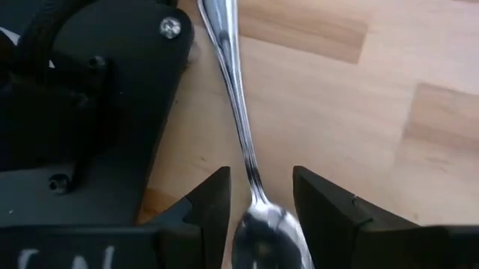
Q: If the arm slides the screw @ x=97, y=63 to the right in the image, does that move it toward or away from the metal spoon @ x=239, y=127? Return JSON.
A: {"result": "toward"}
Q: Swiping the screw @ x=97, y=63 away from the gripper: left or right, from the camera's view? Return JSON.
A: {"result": "left"}
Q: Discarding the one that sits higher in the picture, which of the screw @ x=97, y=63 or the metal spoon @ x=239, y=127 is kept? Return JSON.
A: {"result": "the metal spoon"}
